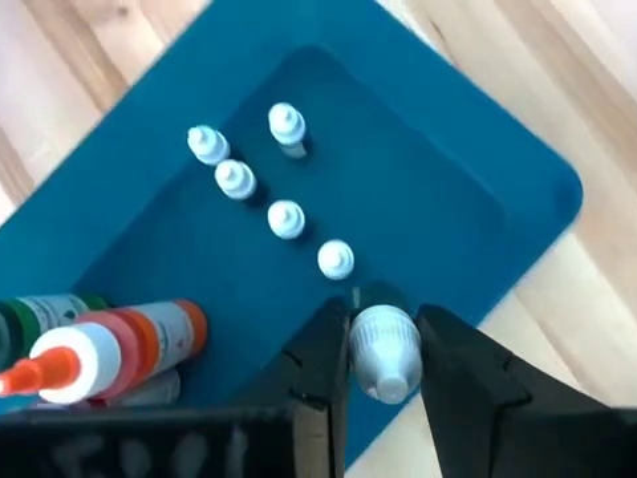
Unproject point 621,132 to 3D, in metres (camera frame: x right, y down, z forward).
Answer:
(0.172, -0.061, 0.231)

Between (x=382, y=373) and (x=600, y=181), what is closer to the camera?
(x=382, y=373)

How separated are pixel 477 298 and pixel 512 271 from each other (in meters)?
0.054

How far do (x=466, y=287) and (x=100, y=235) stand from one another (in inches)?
8.27

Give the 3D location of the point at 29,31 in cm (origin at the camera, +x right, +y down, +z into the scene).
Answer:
(-17.9, -13.0, 28.0)

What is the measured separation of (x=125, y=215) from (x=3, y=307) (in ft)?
0.270

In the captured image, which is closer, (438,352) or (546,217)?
(438,352)

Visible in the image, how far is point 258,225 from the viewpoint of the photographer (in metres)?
0.254

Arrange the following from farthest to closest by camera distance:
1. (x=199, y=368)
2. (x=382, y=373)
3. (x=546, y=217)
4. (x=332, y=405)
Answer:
1. (x=199, y=368)
2. (x=546, y=217)
3. (x=382, y=373)
4. (x=332, y=405)

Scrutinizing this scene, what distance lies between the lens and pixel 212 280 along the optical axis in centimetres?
25.4

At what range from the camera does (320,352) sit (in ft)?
0.242

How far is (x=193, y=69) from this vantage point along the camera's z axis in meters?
0.224

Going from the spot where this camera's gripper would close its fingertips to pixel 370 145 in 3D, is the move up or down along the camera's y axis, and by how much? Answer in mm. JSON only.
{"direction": "up", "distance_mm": 75}

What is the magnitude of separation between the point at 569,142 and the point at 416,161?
0.290ft

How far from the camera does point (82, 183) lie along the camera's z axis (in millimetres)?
216

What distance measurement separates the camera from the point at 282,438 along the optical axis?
0.119ft

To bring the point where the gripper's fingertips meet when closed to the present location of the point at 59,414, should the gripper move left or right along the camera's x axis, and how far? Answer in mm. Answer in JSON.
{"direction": "left", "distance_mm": 39}

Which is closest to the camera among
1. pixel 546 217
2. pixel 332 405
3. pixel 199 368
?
pixel 332 405

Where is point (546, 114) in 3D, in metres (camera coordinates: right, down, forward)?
(0.131, -0.071, 0.238)

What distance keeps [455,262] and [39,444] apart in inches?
8.87

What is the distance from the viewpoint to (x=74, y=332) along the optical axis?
161 mm

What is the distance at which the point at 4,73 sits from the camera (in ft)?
0.919

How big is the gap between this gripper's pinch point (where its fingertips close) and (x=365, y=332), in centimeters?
1.8

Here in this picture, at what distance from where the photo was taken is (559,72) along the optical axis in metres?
0.238

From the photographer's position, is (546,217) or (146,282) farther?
(146,282)

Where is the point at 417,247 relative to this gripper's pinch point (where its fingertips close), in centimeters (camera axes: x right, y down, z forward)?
(3.9, -1.5, 13.3)

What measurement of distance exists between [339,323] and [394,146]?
17.9 centimetres
